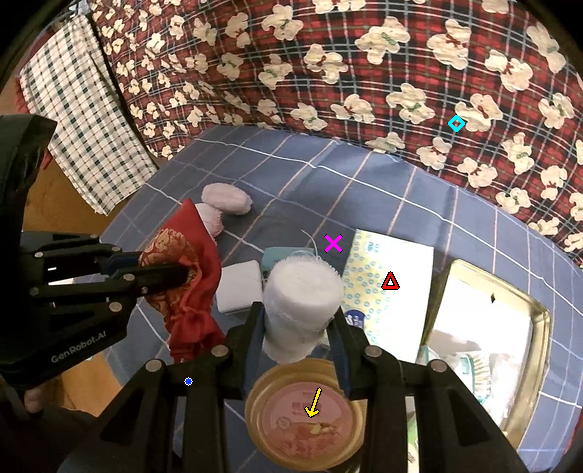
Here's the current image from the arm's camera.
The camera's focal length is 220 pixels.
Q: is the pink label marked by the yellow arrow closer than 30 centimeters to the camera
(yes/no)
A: yes
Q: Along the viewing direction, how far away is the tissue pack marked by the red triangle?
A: From the lens, the tissue pack marked by the red triangle is about 19.7 centimeters away.
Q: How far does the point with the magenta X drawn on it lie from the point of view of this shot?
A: Measured from the camera, the point with the magenta X drawn on it is 29.1 centimeters away.
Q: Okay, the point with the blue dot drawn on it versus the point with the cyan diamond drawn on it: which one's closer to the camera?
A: In the depth comparison of the point with the blue dot drawn on it and the point with the cyan diamond drawn on it, the closer one is the point with the blue dot drawn on it.
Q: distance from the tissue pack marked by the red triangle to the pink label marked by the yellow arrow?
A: The straight-line distance between the tissue pack marked by the red triangle and the pink label marked by the yellow arrow is 14.2 centimeters.
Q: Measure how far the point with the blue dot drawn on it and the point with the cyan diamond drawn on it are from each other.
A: distance from the point with the blue dot drawn on it to the point with the cyan diamond drawn on it is roughly 40.4 centimeters
